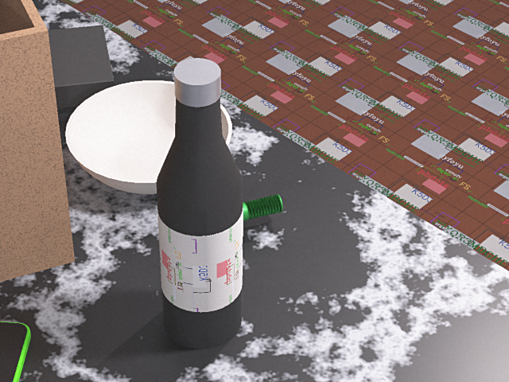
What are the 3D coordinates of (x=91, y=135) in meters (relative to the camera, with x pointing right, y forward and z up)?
(-0.144, 1.057, 0.049)

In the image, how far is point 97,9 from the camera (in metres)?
2.848

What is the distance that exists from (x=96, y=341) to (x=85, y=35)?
0.376 m

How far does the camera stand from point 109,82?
1.110m

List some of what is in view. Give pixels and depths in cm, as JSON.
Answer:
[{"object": "bowl", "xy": [128, 134], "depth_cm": 107.9}]

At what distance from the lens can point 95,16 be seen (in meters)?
2.827

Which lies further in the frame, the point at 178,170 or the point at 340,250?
the point at 340,250

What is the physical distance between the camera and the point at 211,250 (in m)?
0.831

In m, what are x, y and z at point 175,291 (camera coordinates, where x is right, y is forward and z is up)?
(-0.057, 0.865, -0.072)

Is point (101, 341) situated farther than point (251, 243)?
No

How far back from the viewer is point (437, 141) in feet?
8.158

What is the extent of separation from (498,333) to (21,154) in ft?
1.254

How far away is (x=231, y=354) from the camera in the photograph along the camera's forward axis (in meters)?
0.892

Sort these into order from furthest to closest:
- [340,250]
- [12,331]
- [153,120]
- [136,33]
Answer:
[136,33] → [153,120] → [340,250] → [12,331]

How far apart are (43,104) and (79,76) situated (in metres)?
0.259

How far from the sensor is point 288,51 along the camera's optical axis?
8.950 feet

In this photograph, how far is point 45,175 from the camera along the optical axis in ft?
2.947

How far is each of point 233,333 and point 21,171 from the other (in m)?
0.199
